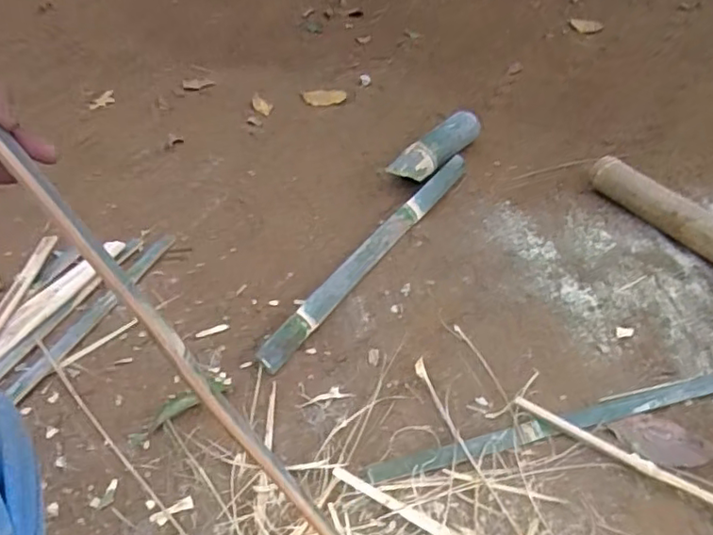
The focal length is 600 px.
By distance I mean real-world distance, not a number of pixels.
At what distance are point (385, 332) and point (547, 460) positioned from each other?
313 mm

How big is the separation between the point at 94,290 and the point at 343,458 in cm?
56.7

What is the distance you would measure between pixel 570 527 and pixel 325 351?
412 millimetres

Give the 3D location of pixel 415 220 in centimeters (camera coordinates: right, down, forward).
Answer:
(11.3, -9.0, 115.8)

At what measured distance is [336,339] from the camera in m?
0.951

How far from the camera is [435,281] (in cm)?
104.4

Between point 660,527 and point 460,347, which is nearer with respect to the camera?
point 660,527

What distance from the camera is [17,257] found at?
1191 mm

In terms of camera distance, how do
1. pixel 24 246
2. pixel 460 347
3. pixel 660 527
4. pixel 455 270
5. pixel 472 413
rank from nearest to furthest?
pixel 660 527, pixel 472 413, pixel 460 347, pixel 455 270, pixel 24 246

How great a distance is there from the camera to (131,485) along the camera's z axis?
0.768 metres

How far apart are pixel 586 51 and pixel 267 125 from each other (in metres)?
0.928

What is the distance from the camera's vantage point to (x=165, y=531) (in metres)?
0.717

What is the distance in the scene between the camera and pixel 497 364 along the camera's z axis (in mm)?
897

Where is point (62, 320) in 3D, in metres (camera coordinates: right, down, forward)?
(-0.487, 0.088, 1.000)

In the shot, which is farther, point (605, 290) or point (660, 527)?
point (605, 290)

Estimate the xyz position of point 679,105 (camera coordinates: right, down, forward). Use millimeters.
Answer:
(814, -410, 1520)

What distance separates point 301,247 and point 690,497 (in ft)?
2.436

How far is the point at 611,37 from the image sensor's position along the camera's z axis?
181.9 cm

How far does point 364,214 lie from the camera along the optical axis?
123.5 centimetres

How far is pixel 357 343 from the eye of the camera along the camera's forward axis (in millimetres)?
947

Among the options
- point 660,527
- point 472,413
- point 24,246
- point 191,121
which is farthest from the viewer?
point 191,121

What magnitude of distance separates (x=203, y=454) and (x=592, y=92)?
51.55 inches
